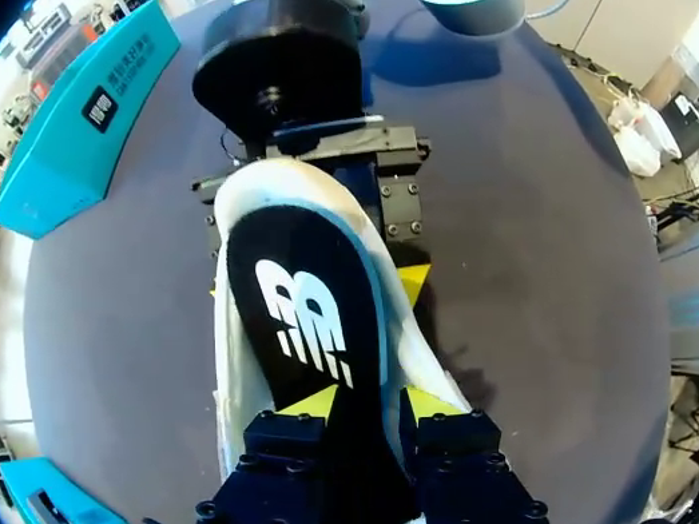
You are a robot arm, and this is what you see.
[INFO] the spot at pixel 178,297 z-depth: 8.1 in
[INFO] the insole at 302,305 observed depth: 3.8 in
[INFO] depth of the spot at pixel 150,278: 8.4 in
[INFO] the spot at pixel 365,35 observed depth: 11.0 in
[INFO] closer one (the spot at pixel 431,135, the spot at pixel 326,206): the spot at pixel 326,206
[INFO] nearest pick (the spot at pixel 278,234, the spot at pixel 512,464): the spot at pixel 278,234
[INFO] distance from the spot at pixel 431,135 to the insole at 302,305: 7.8 in
